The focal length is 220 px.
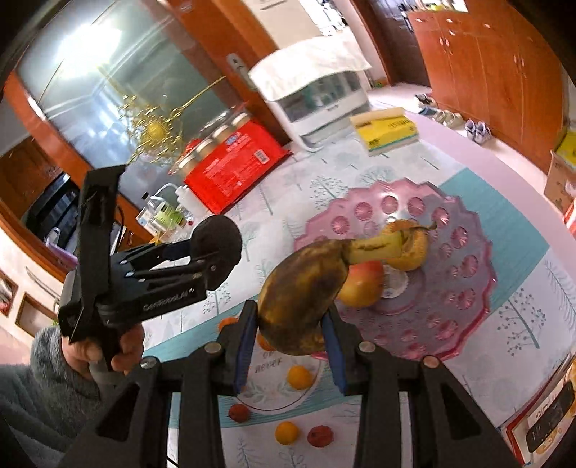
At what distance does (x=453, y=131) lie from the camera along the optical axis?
0.366m

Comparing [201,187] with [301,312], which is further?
[201,187]

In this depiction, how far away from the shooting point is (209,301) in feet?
1.508

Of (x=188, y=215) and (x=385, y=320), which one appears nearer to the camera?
(x=385, y=320)

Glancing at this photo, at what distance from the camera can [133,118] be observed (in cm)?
52.3

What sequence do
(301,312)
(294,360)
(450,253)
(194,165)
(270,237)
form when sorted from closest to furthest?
1. (301,312)
2. (450,253)
3. (294,360)
4. (270,237)
5. (194,165)

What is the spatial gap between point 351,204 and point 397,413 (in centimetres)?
31.7

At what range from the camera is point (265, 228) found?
1.637 ft

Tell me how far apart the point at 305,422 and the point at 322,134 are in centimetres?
63.8

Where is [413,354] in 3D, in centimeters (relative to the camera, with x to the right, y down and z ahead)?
(13.0, 11.1, 18.3)

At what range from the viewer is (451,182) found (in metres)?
0.313

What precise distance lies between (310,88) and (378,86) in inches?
117.19

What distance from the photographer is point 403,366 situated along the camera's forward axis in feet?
0.220

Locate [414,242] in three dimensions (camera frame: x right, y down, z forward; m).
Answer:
(0.155, -0.006, 0.240)

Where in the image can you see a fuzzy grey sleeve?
[43, 389]

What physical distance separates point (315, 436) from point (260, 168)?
2.050ft

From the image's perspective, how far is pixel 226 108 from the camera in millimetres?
624

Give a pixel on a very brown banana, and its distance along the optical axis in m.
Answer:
(306, 288), 0.103 m

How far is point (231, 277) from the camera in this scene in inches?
18.34
